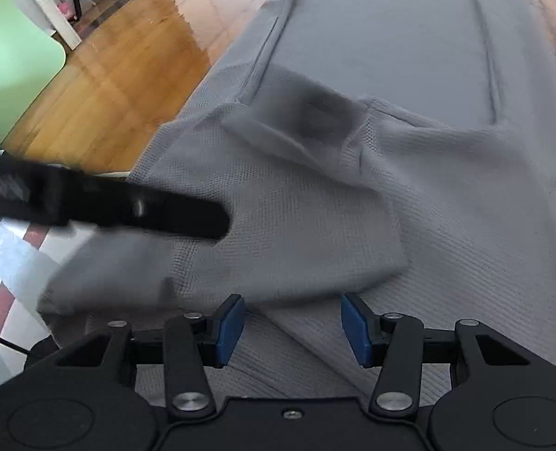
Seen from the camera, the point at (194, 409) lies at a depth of 5 centimeters.
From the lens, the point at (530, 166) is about 16 centimeters away.
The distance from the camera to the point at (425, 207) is 16 centimeters.
